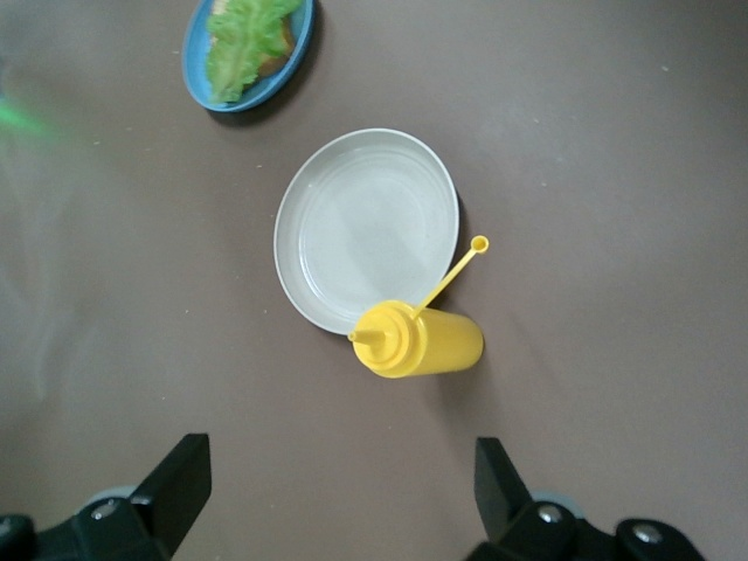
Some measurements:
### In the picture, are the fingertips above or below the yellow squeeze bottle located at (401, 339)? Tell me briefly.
In the picture, the fingertips are below the yellow squeeze bottle located at (401, 339).

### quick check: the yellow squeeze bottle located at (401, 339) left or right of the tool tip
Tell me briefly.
Measured against the claw, the yellow squeeze bottle located at (401, 339) lies right.

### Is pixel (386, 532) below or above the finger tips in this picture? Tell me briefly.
Pixel (386, 532) appears below the finger tips in the picture.

